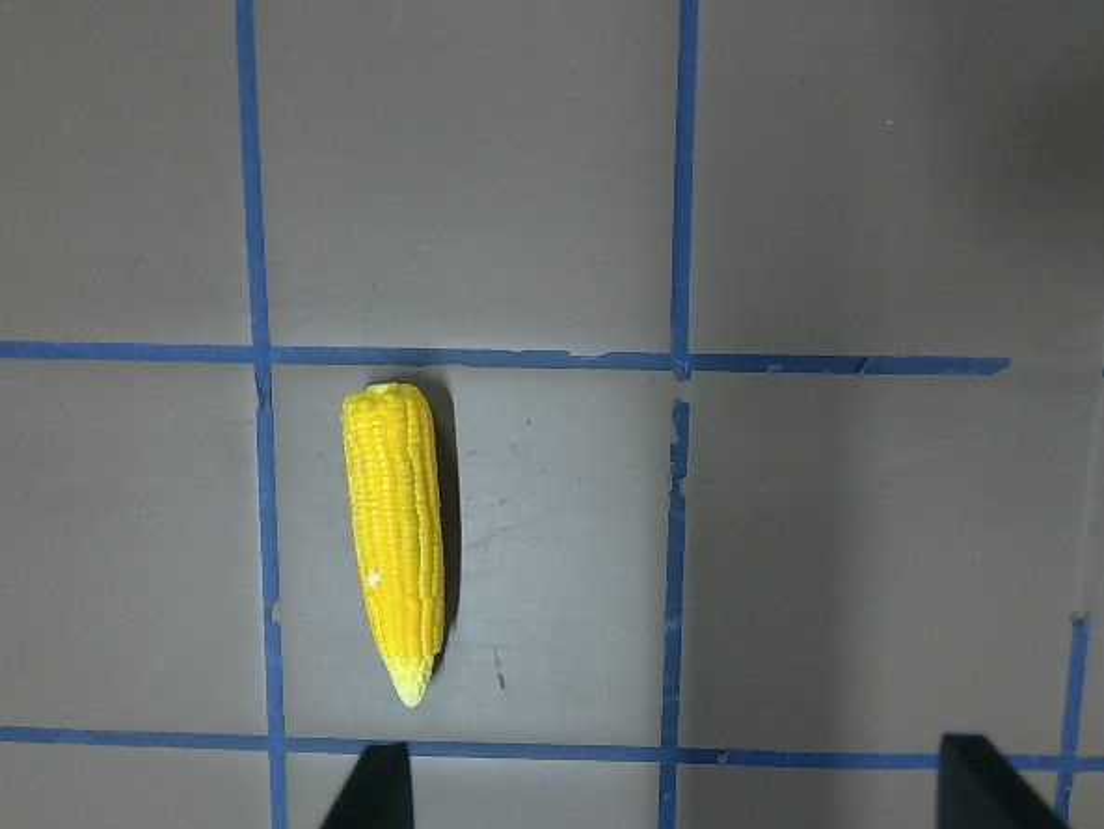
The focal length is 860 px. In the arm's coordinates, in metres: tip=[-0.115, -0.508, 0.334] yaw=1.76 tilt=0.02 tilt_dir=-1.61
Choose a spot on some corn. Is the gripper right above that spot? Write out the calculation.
Corn: at (386, 418)
Where the gripper would land: (635, 484)
Offset right in the image ≈ -0.132 m
Offset up in the image ≈ 0.045 m
Image right, in the arm's axes = (cos(yaw), sin(yaw)) = (cos(1.76), sin(1.76)) = (-0.188, 0.982)
Image up, in the arm's axes = (-sin(yaw), cos(yaw)) = (-0.982, -0.188)
Move = offset right × image right + offset up × image up = -0.132 × (-0.188, 0.982) + 0.045 × (-0.982, -0.188) = (-0.019, -0.138) m
Goal = tip + move = (-0.115, -0.508) + (-0.019, -0.138) = (-0.134, -0.646) m
Distance to move = √((-0.019)² + (-0.138)²) = 0.139 m
Lined up (within 0.02 m)? 0.139 ≥ 0.02, so no
